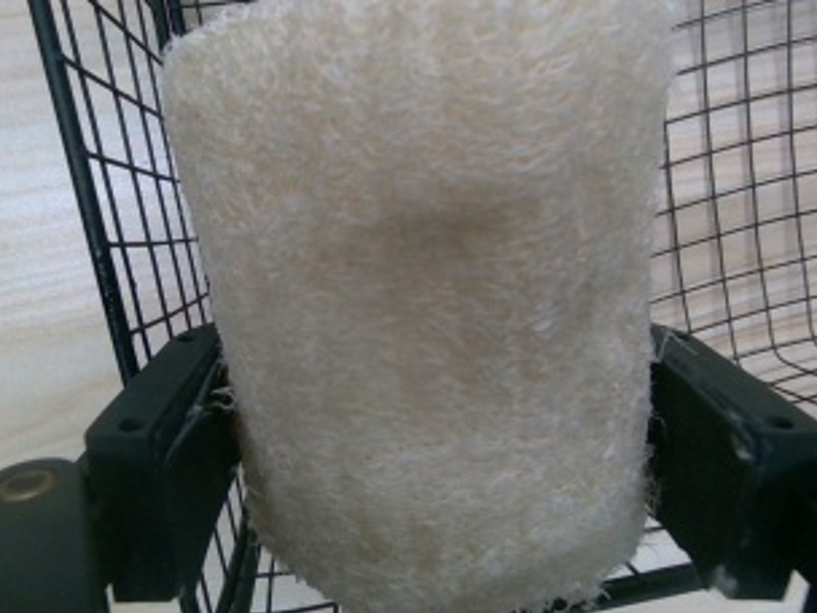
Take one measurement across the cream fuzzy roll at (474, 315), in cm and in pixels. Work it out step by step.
Actual span ≈ 4.4 cm
Edge pixels: (216, 315), (646, 315)
Span in the image = 646 − 216 = 430 px
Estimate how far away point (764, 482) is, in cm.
6.4
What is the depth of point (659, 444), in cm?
8.0
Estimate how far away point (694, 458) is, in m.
0.073
